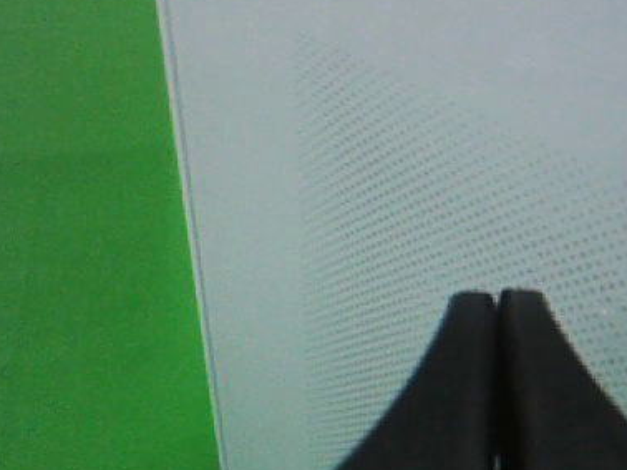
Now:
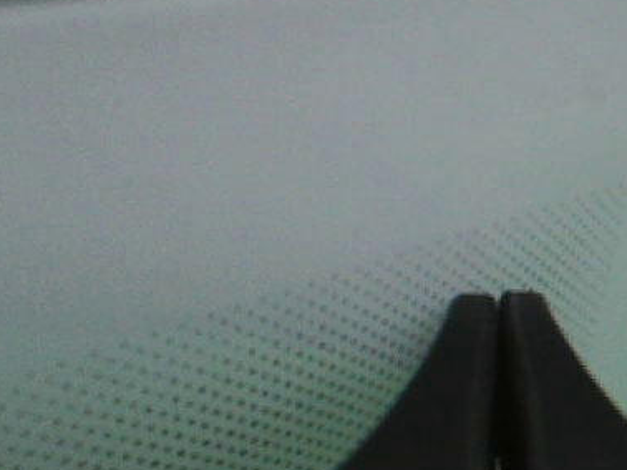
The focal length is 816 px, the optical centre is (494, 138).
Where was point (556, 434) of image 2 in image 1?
on the gripper
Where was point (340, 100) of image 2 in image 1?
out of view
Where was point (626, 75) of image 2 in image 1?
out of view
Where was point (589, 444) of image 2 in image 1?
on the gripper
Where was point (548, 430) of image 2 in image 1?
on the gripper
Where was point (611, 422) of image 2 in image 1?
on the gripper
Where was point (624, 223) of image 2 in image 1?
out of view
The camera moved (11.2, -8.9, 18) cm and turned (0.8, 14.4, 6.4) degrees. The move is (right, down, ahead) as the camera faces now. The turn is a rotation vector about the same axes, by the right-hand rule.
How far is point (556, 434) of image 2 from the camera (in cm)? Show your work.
Match in image 1: it moves with the camera, so can't triangulate
Depth by eye ≈ 8.0 cm
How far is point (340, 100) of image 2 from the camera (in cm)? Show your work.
Match in image 1: out of view, so can't triangulate
Depth by eye ≈ 9.2 cm
